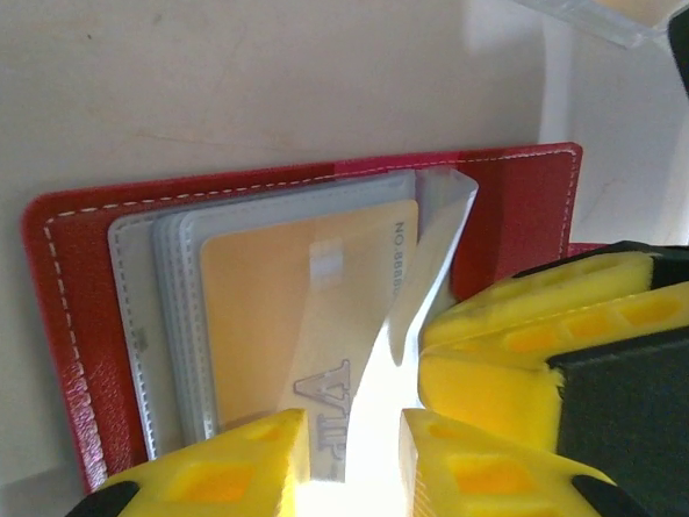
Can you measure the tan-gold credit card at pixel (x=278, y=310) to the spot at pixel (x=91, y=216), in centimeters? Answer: Estimated: 3.7 centimeters.
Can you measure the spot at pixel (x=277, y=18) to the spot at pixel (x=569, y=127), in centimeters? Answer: Estimated: 12.1 centimeters.
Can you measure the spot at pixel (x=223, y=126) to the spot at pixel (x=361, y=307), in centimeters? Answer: Estimated: 4.9 centimeters.
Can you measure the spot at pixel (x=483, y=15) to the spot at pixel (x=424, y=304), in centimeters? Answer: Estimated: 7.9 centimeters.
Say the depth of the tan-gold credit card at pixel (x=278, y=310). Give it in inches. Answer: Maybe 3.6 inches.
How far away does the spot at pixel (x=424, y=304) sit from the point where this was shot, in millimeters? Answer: Its depth is about 118 millimeters.
